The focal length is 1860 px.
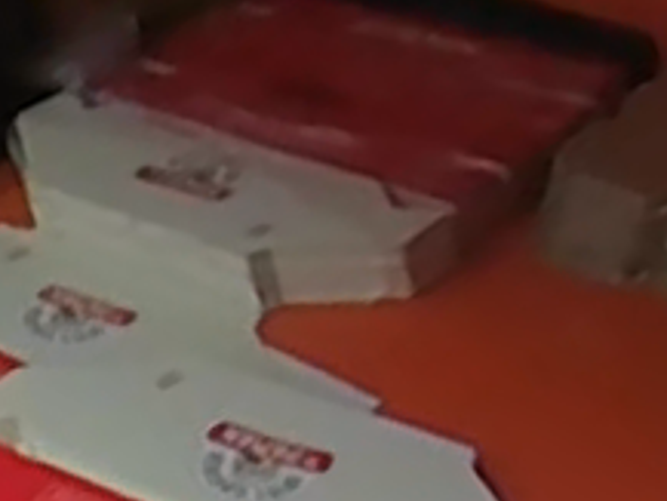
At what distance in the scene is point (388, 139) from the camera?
3.868 ft

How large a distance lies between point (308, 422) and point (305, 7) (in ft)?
1.517

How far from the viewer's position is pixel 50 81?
1203mm

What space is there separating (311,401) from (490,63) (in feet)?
1.114

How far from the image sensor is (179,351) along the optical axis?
996 mm

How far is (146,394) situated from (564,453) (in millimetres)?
219

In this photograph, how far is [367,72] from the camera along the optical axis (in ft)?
4.094

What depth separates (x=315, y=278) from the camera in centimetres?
106.7

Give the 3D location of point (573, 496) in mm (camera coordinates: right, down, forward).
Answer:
(121, 125, 961)

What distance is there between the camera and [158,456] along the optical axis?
881mm

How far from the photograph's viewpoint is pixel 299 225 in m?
1.071

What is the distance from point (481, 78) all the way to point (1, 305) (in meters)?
0.349

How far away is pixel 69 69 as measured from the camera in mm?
1207

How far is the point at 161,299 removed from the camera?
1025mm

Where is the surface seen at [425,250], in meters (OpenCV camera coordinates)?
(0.051, 0.000, 1.051)

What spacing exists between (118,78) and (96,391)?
1.190 ft

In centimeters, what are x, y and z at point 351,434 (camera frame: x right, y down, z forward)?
(0.9, 8.9, 89.5)

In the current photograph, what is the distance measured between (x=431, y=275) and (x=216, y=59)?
25.2 centimetres
